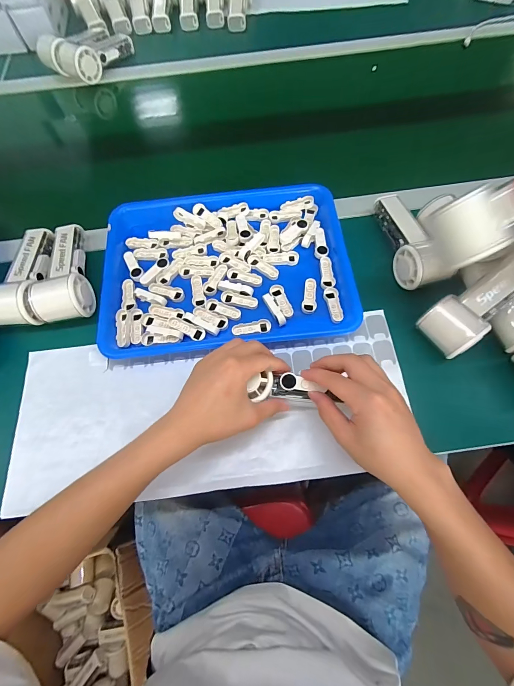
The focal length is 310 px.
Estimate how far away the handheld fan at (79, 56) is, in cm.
64.4
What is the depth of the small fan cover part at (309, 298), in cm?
41.7
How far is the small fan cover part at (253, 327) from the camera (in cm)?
40.6
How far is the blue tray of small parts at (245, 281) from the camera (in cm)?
43.7
